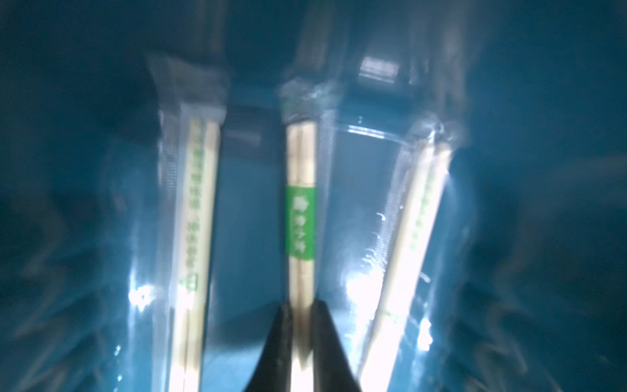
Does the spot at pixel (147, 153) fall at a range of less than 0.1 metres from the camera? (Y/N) Y.
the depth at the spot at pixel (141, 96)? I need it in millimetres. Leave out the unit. 74
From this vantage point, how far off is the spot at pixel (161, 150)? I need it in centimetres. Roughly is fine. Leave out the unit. 8
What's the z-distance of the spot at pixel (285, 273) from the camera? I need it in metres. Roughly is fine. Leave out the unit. 0.09
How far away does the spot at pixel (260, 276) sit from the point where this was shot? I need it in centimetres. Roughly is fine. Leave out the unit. 9
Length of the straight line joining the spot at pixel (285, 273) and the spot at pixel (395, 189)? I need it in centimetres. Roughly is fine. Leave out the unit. 5
